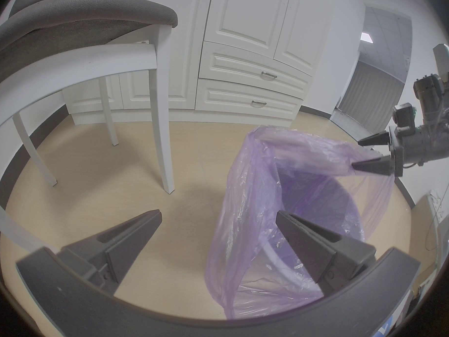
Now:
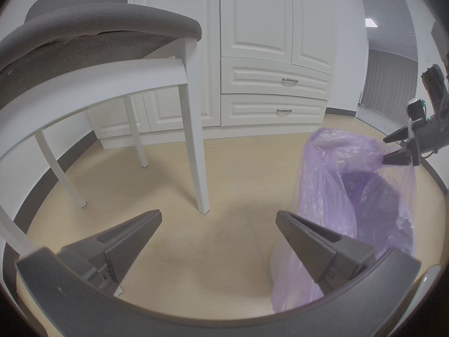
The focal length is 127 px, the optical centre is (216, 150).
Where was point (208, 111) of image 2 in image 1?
[183, 94]
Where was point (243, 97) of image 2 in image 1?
[220, 84]
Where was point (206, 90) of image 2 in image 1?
[183, 72]
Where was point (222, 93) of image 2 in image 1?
[199, 77]
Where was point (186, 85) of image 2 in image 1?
[155, 70]
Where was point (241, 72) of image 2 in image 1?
[221, 59]
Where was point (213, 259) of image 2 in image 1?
[175, 235]
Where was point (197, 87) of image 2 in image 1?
[166, 72]
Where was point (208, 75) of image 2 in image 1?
[188, 58]
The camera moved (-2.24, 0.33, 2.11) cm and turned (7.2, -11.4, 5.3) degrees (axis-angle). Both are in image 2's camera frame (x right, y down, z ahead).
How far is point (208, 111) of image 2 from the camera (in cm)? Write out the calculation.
Same point in image 1: (183, 94)
Lens distortion: small
With the camera's turn undone = (183, 94) rotated by (-7.2, 11.4, -5.3) degrees = (206, 116)
Shift in y = 116 − 111 = 5 px, too small to triangulate
Depth by eye ≈ 66.3 cm
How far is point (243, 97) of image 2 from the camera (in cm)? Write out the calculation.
Same point in image 1: (220, 84)
Lens distortion: too large to triangulate
Depth by eye ≈ 64.1 cm
